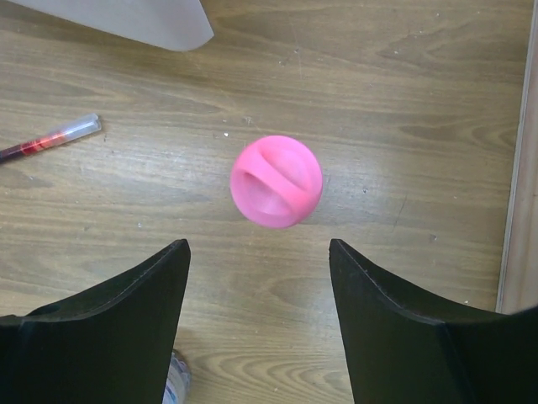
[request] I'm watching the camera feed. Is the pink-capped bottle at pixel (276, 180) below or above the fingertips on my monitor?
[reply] above
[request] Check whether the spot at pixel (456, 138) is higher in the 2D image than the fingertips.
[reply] yes
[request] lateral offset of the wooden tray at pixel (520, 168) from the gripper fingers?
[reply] 20.3cm to the right
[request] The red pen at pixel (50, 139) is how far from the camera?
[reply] around 26.6cm
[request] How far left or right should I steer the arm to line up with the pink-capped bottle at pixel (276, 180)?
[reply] 0.9cm to the right
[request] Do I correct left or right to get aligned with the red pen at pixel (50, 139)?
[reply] left
